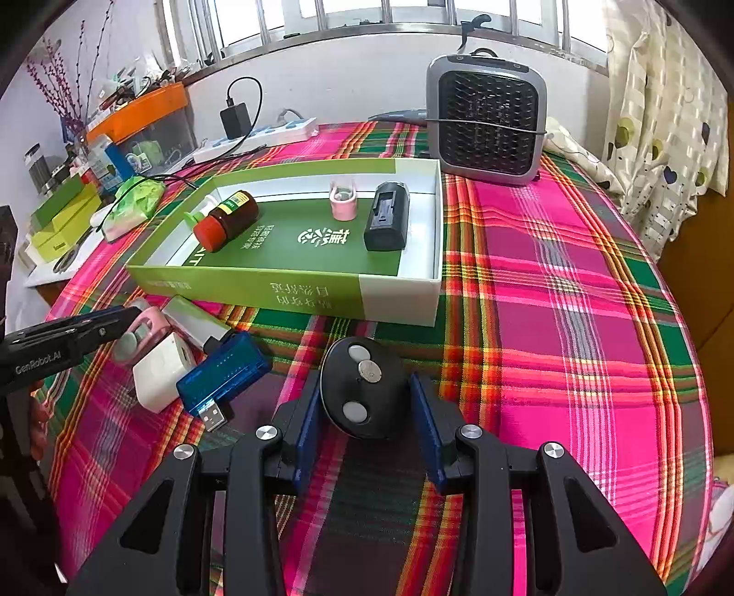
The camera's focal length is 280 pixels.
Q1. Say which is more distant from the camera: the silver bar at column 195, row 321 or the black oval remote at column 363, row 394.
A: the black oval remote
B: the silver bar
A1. B

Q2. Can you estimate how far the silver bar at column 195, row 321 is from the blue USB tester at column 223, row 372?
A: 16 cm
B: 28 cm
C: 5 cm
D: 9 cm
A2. C

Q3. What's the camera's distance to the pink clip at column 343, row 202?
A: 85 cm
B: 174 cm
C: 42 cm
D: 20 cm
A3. D

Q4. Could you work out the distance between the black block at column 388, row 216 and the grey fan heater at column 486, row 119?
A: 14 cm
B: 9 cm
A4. A

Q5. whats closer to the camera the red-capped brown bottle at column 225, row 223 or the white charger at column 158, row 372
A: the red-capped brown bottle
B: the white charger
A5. B

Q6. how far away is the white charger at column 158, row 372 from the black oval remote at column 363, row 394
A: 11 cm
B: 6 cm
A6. A

